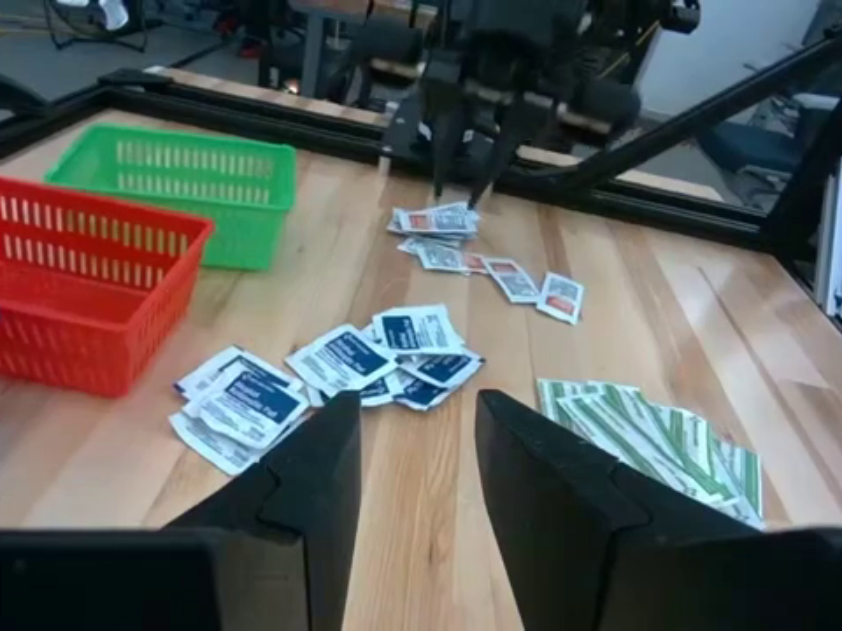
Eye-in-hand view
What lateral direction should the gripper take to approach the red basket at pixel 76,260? left
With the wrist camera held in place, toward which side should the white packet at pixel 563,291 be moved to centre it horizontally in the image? left
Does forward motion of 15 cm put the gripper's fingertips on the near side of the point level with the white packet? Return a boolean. true
